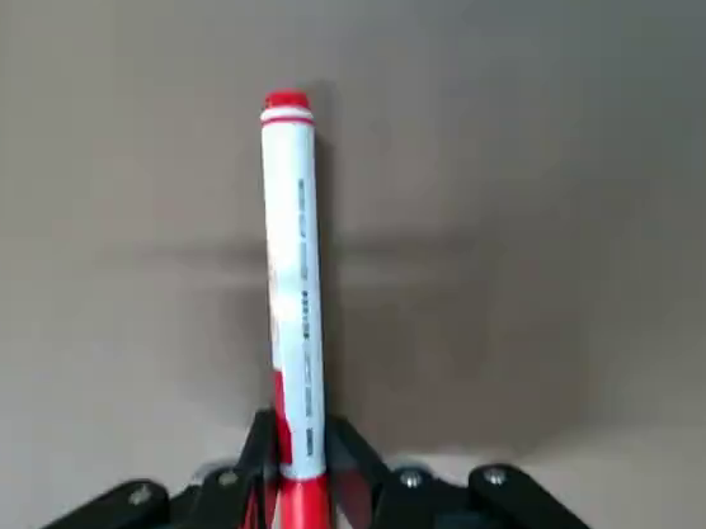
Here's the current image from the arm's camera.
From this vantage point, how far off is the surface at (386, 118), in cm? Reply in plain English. 15.6 centimeters, roughly.
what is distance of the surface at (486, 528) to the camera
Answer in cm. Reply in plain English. Close to 9.2 centimeters.
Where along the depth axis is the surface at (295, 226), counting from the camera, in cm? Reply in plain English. 13.8 centimeters or so.
